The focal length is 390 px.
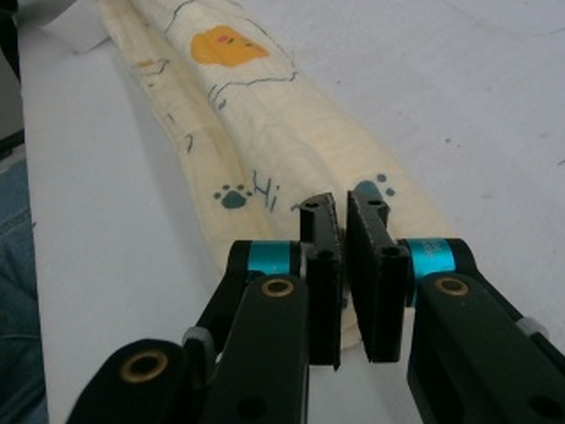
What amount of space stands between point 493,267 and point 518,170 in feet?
0.14

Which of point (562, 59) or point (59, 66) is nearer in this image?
point (562, 59)

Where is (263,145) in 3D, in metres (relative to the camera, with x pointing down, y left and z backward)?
(-0.028, 0.008, -0.165)

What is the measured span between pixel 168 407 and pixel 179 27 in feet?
0.73

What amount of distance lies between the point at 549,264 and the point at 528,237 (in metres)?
0.01

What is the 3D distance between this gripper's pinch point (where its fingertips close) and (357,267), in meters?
0.02

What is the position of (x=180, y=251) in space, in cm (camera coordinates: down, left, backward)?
(1.8, 4.5, -17.5)

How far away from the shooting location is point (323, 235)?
8.4 centimetres

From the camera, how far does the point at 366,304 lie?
8.3cm

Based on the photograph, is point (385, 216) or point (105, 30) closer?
point (385, 216)

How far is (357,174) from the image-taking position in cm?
15.1

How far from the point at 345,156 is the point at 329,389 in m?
0.09

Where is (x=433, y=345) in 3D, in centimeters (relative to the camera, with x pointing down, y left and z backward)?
(2.3, -2.6, -6.4)

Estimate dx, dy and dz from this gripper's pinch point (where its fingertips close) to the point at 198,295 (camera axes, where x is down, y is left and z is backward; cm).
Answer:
(2.8, 4.8, -4.8)

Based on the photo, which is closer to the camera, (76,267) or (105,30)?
(76,267)

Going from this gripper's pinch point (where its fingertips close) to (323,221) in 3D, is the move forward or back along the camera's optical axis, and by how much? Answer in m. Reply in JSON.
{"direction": "back", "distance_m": 0.020}

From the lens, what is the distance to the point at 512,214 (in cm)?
14.0

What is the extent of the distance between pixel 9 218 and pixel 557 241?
0.39m

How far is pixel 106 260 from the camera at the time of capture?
7.29 inches

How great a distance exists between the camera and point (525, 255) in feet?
0.43

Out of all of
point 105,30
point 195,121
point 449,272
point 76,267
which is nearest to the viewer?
point 449,272

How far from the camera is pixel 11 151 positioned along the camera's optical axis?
141.3 cm

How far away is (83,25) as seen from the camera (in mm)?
291

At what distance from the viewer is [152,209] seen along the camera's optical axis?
0.19 metres

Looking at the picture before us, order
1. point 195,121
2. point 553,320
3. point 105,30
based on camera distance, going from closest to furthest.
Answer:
point 553,320, point 195,121, point 105,30

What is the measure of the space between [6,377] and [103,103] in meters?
0.20

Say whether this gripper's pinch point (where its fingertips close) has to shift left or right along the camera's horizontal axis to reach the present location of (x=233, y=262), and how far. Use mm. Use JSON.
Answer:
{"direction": "left", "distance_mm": 24}
